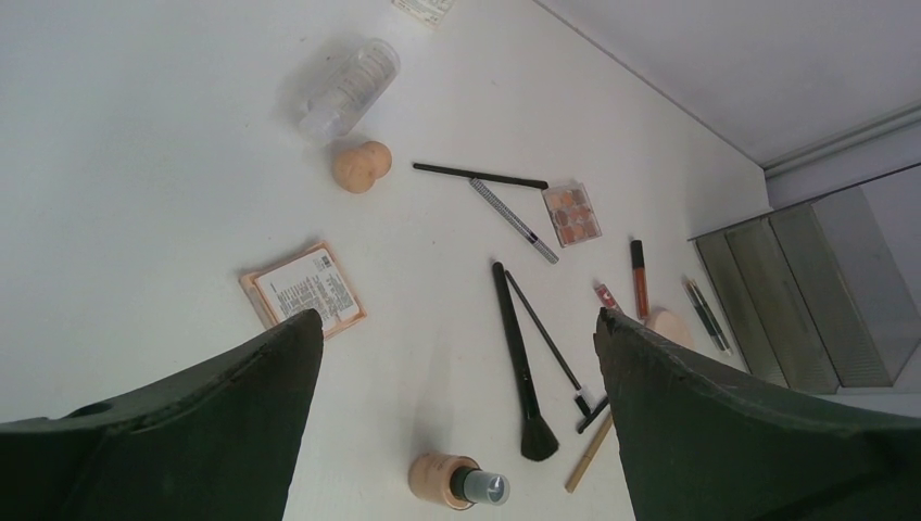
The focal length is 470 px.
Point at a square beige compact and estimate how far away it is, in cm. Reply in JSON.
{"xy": [567, 201], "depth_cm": 55.2}
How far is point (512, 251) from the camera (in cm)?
48.9
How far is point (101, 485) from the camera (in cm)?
5.9
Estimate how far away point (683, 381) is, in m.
0.089
